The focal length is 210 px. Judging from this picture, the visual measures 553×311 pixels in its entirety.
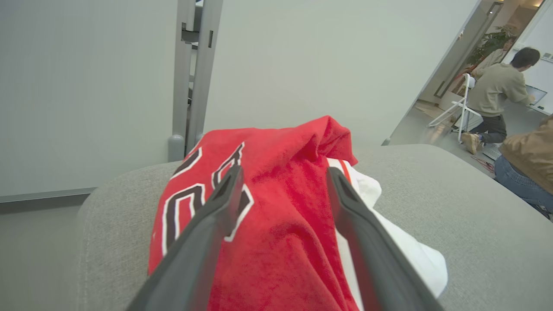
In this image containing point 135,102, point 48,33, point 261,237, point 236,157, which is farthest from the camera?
point 135,102

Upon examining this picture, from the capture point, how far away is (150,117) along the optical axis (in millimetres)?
507

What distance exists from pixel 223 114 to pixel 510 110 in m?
3.288

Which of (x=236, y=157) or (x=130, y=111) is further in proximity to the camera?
(x=130, y=111)

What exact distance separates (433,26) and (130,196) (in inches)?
41.31

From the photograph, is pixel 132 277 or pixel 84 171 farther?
pixel 84 171

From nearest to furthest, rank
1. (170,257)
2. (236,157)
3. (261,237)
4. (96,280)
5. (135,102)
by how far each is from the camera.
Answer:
(170,257) → (261,237) → (236,157) → (96,280) → (135,102)

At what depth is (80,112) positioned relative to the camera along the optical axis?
431 mm

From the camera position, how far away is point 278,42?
538mm

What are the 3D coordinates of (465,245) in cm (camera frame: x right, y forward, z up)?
(31.4, 33.7, -15.1)

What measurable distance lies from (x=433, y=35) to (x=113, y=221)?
109.8cm

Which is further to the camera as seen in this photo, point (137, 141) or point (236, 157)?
point (137, 141)

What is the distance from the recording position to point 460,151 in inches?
94.46

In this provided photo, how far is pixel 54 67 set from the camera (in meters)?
0.368

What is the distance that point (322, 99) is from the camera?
0.735 m

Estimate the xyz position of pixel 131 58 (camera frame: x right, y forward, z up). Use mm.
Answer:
(-294, 418, 196)

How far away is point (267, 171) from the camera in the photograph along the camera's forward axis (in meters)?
0.131

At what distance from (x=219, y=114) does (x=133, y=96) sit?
204 mm

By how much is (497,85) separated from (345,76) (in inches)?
103.27

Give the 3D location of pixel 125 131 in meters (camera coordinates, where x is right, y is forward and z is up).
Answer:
(-0.361, 0.500, 0.056)

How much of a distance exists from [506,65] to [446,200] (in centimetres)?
287.3

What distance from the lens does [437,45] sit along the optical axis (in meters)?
0.833

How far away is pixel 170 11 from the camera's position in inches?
15.88
